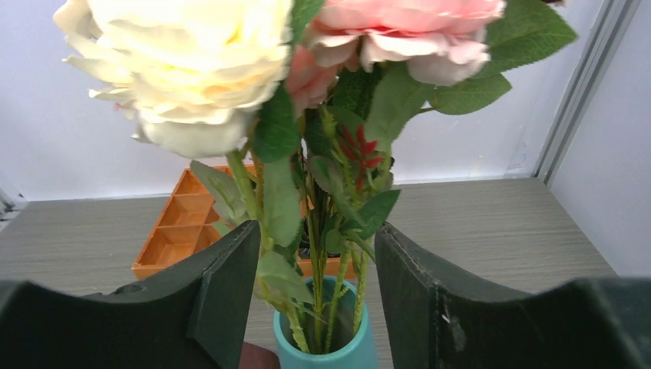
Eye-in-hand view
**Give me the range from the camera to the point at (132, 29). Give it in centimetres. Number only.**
8.9

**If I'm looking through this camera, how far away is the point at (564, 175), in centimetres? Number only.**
62.8

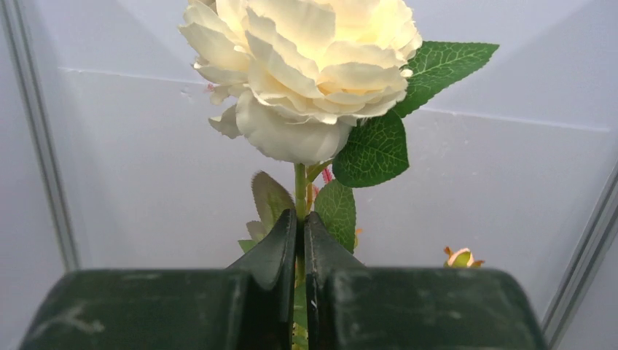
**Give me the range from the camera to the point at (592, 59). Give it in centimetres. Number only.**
52.9

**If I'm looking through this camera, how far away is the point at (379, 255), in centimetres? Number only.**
71.1

